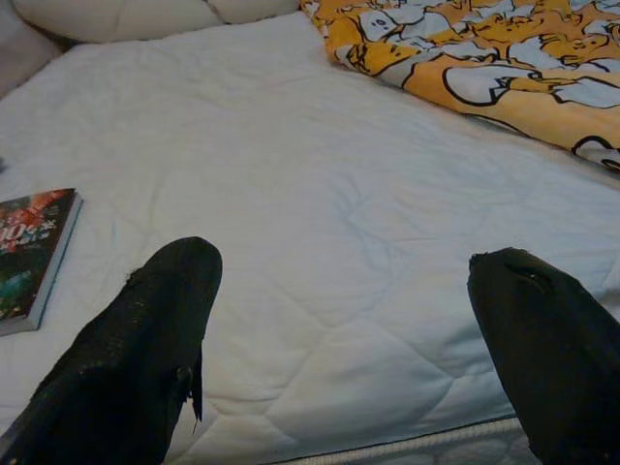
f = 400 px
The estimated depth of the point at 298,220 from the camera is 42.3 centimeters.
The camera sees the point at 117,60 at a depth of 94.2 centimeters.
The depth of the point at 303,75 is 74.8 centimeters.
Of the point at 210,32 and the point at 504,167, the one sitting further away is the point at 210,32.
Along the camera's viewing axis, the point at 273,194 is 46.4 centimeters out.
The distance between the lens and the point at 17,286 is 37.7 centimeters.
